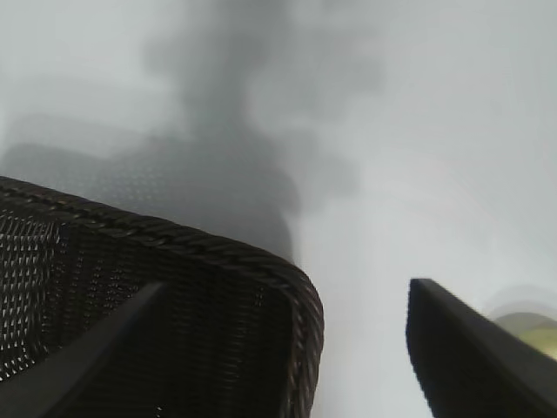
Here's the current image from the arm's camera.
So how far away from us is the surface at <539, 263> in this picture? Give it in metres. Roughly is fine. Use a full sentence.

The depth at the surface at <539, 263> is 0.31 m.

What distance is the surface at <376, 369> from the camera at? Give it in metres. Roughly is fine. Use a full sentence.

From the lens, the surface at <376, 369> is about 0.33 m away.

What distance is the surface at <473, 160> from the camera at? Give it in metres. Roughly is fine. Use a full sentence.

The distance between the lens and the surface at <473, 160> is 0.33 m.

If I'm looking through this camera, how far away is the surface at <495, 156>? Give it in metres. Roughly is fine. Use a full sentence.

The picture puts the surface at <495, 156> at a depth of 0.33 m.

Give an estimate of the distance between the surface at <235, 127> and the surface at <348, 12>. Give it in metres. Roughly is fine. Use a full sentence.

Measured in 3D, the distance from the surface at <235, 127> to the surface at <348, 12> is 0.13 m.

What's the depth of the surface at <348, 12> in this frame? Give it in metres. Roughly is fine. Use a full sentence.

The distance between the lens and the surface at <348, 12> is 0.37 m.

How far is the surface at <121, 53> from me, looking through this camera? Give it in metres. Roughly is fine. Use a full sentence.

The distance between the lens and the surface at <121, 53> is 0.41 m.

